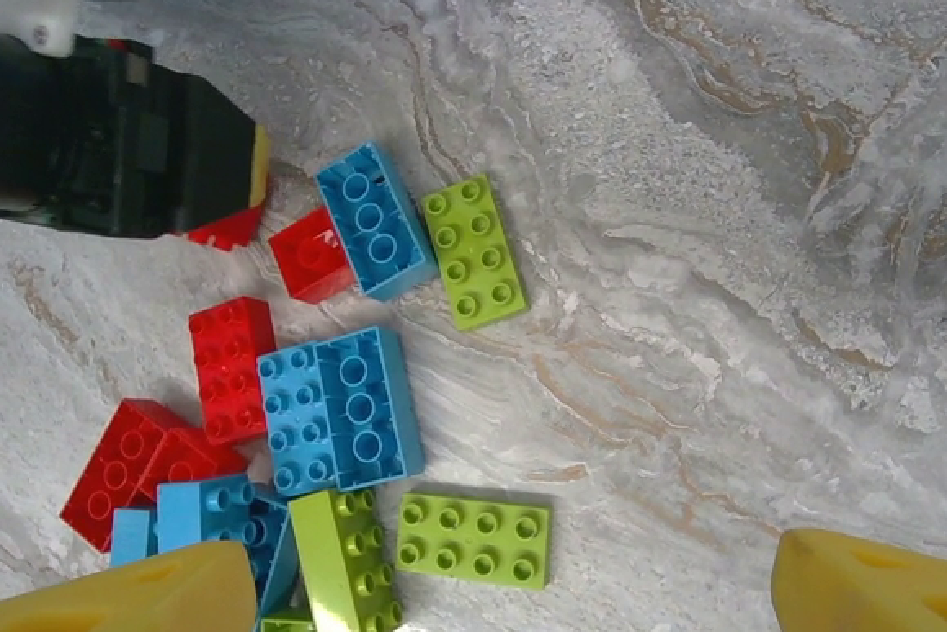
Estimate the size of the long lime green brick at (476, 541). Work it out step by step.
True size ≈ 6.2 cm
Edges: (399, 533), (547, 549)
Size in the image = √((547 - 399)² + (549 - 533)²) = 149 px
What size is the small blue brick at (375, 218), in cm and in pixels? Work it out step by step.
True size ≈ 6.7 cm
Edges: (349, 156), (406, 291)
Size in the image = √((406 - 349)² + (291 - 156)²) = 147 px
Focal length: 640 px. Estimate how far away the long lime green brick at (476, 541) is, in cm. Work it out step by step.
Distance = focal length · true size / size in the image = 640 · 6.2 / 149 = 26.6 cm
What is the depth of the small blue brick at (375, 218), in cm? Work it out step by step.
Distance = focal length · true size / size in the image = 640 · 6.7 / 147 = 29.2 cm
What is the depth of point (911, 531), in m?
0.226
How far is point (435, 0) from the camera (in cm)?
31.1
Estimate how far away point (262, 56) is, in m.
0.334
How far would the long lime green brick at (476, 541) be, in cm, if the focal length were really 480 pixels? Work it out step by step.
Distance = focal length · true size / size in the image = 480 · 6.2 / 149 = 20.0 cm
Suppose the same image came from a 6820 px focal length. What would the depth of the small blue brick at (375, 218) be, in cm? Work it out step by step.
Distance = focal length · true size / size in the image = 6820 · 6.7 / 147 = 310.8 cm
